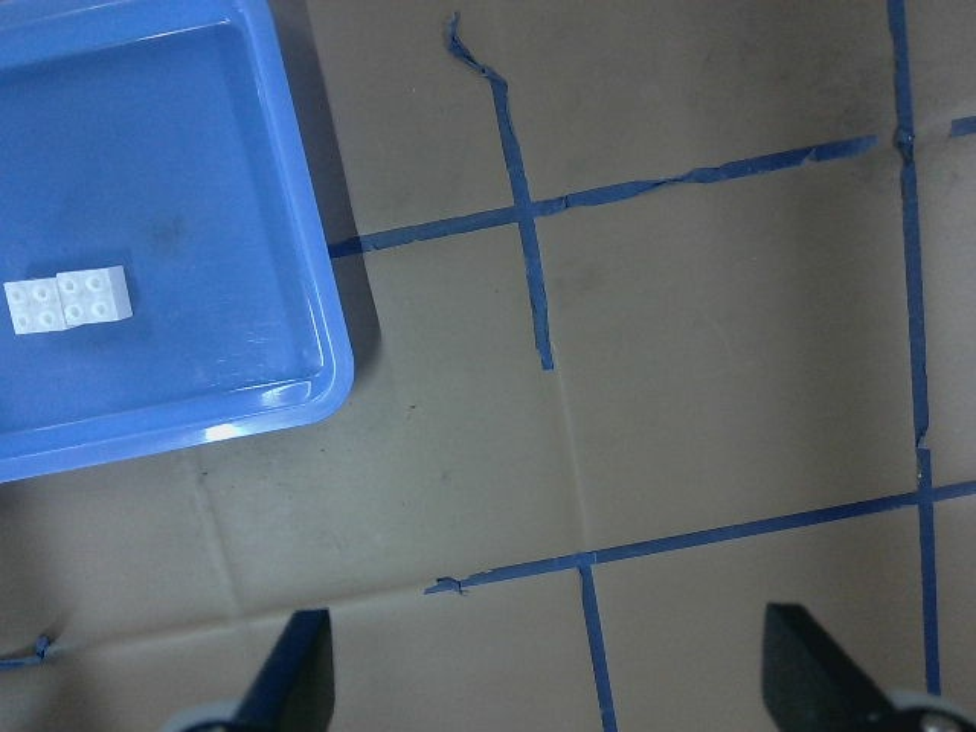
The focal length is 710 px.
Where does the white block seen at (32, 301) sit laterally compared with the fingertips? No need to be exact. For the white block seen at (32, 301): 289 millimeters left.
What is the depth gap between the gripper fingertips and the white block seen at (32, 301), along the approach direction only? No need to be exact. Still 275 millimeters.
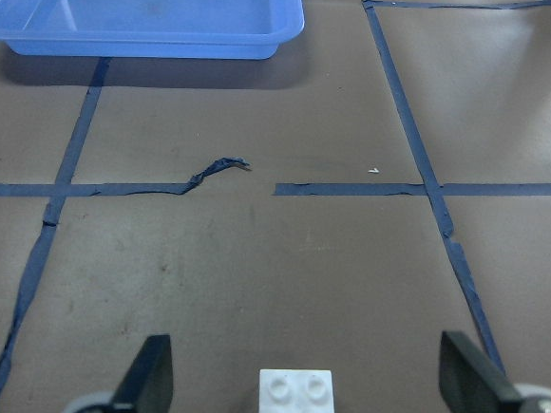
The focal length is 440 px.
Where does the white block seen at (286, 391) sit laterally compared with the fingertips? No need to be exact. For the white block seen at (286, 391): 5 millimeters left.
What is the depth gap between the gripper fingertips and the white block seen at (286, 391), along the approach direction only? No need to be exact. Still 23 millimeters.
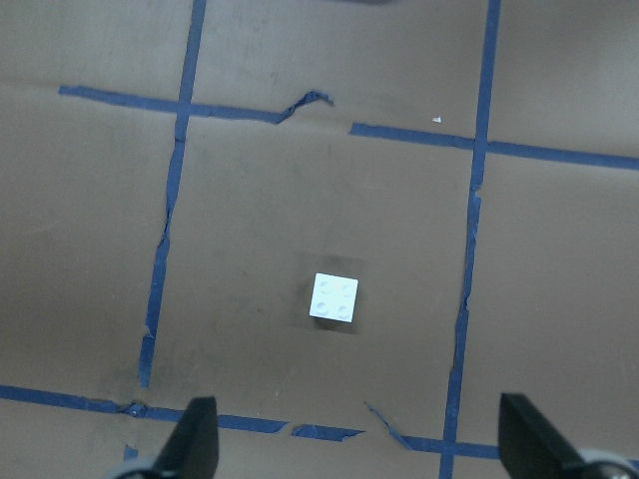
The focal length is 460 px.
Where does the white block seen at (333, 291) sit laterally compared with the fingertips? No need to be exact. For the white block seen at (333, 291): 3 millimeters left.
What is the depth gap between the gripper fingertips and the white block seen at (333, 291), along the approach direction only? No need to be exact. Still 179 millimeters.
